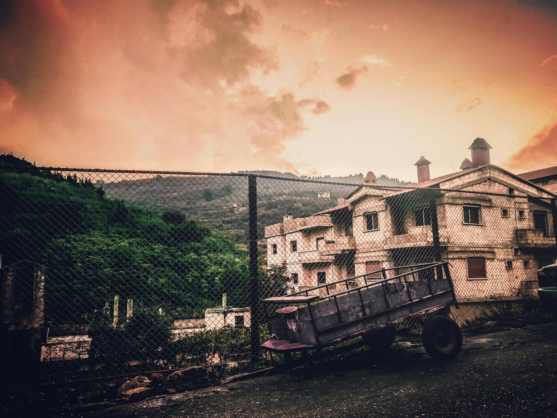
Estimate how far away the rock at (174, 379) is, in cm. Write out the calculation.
Opposite edges: (166, 378), (181, 378)
True size ≈ 20.3 cm
Apparent size = 181 - 166 = 15 px
Focal length ≈ 330 px
Distance = focal length * true size / apparent size = 330 * 20.3 / 15 = 446.6 cm
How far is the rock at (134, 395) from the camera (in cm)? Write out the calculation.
Opposite edges: (121, 397), (151, 389)
True size ≈ 38.0 cm
Apparent size = sqrt((151 - 121)^2 + (397 - 389)^2) = 31 px
Distance = focal length * true size / apparent size = 330 * 38.0 / 31 = 404.5 cm
